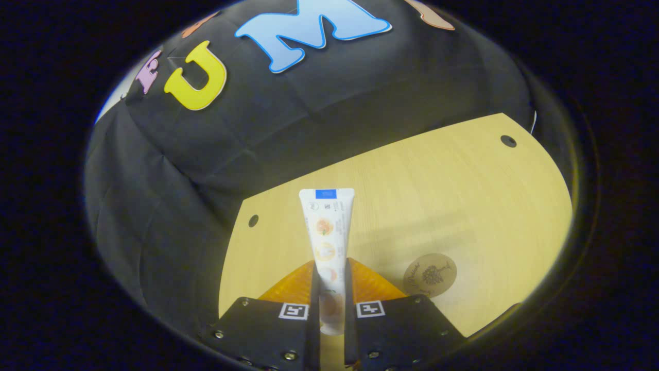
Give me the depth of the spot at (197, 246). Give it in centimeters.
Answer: 52.8 cm
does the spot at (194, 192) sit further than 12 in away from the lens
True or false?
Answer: true
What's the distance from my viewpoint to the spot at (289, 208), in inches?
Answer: 18.6 in
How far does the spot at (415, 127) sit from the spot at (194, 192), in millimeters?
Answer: 958 mm
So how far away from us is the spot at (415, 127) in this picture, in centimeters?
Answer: 41.4 cm
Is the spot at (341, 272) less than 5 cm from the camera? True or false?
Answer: false
